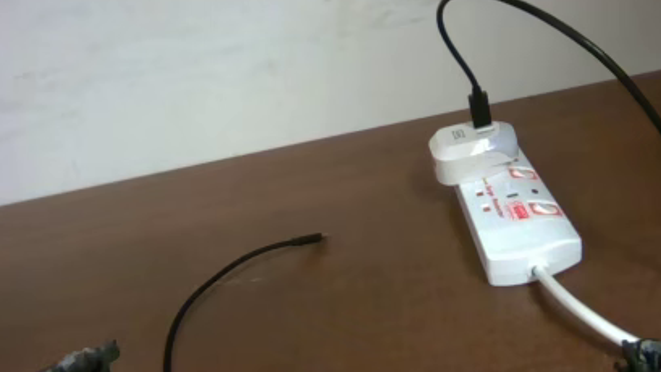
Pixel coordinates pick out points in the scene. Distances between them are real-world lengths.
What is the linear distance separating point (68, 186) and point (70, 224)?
0.326 feet

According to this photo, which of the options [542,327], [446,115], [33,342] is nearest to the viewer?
[542,327]

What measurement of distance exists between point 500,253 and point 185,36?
0.41 meters

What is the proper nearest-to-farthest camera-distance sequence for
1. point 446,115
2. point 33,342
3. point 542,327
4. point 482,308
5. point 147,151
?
1. point 542,327
2. point 482,308
3. point 33,342
4. point 446,115
5. point 147,151

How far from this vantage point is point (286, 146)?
63.0 centimetres

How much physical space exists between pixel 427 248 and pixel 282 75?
29.1 centimetres

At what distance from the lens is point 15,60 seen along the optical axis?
59.3 cm

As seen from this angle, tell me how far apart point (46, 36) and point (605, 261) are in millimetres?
581

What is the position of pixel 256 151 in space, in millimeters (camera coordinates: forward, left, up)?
(640, 88, 42)

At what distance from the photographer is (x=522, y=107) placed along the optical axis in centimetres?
57.0

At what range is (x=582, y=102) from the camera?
21.50 inches

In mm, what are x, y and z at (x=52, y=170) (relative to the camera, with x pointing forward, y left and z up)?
(660, 336, 19)

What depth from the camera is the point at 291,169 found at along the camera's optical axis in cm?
57.3

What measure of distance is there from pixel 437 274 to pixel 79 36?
1.504 feet

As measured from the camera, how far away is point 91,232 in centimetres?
56.0

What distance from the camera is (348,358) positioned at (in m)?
0.32

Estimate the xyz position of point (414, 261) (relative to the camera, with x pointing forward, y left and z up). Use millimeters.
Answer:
(383, -62, -55)

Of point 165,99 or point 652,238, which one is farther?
point 165,99

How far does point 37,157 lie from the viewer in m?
0.65

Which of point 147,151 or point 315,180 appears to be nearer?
point 315,180

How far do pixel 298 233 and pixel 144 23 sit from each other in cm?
29.4

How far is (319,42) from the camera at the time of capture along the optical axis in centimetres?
57.3

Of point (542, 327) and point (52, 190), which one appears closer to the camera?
point (542, 327)
